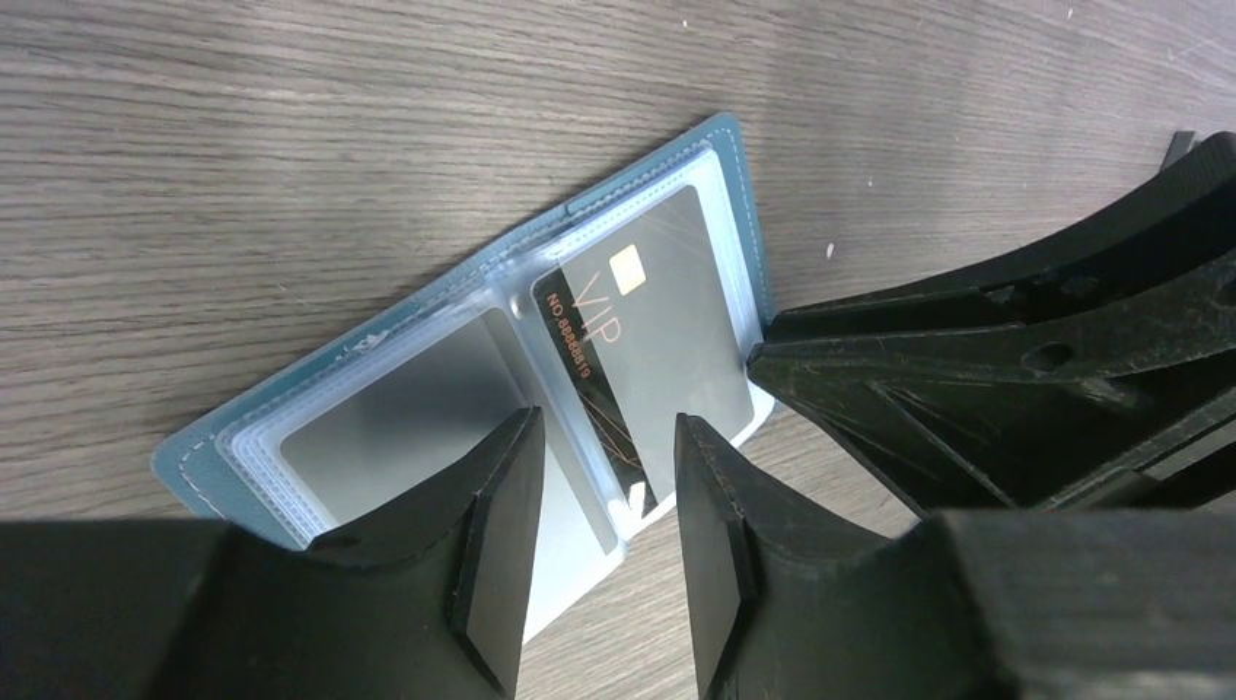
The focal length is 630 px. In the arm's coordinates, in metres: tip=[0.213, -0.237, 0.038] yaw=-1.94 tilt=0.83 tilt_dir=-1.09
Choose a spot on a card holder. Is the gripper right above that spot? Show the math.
Card holder: pixel (593, 321)
Where the gripper would land: (559, 403)
Gap right in the picture ~ 0.010 m
Gap up in the picture ~ 0.021 m
Picture right, in the arm's axes = (cos(yaw), sin(yaw)) = (cos(-1.94), sin(-1.94)) = (-0.361, -0.933)
Picture up, in the arm's axes = (-sin(yaw), cos(yaw)) = (0.933, -0.361)
Move = gap right * picture right + gap up * picture up = 0.010 * (-0.361, -0.933) + 0.021 * (0.933, -0.361) = (0.016, -0.017) m
New position = tip + move = (0.213, -0.237) + (0.016, -0.017) = (0.229, -0.254) m
Distance to move = sqrt(0.016**2 + (-0.017)**2) = 0.023 m
Lined up (within 0.02 m)? 0.023 >= 0.02, so no
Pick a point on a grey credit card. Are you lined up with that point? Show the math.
Grey credit card: pixel (633, 309)
Where the gripper would land: (559, 403)
Gap right in the picture ~ 0.022 m
Gap up in the picture ~ 0.023 m
Picture right, in the arm's axes = (cos(yaw), sin(yaw)) = (cos(-1.94), sin(-1.94)) = (-0.361, -0.933)
Picture up, in the arm's axes = (-sin(yaw), cos(yaw)) = (0.933, -0.361)
Move = gap right * picture right + gap up * picture up = 0.022 * (-0.361, -0.933) + 0.023 * (0.933, -0.361) = (0.014, -0.029) m
New position = tip + move = (0.213, -0.237) + (0.014, -0.029) = (0.227, -0.266) m
Distance to move = sqrt(0.014**2 + (-0.029)**2) = 0.032 m
Lined up (within 0.02 m)? 0.032 >= 0.02, so no
